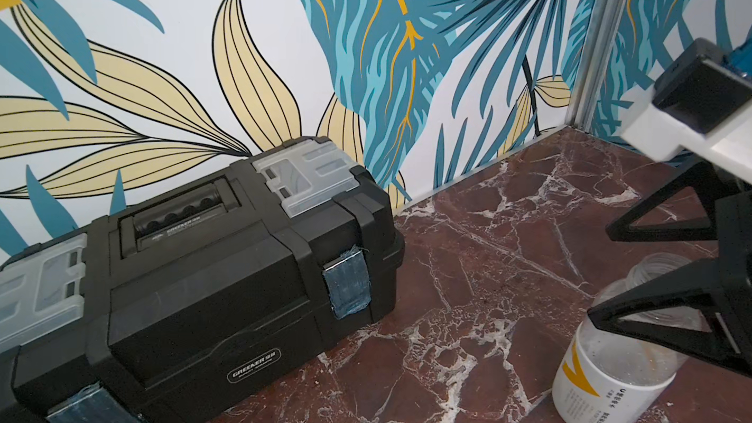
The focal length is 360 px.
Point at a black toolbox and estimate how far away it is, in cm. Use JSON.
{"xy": [144, 319], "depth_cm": 29.8}
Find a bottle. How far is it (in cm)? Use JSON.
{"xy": [616, 372], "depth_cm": 27.4}
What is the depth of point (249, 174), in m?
0.413
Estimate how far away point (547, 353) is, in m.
0.405
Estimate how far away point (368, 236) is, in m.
0.359
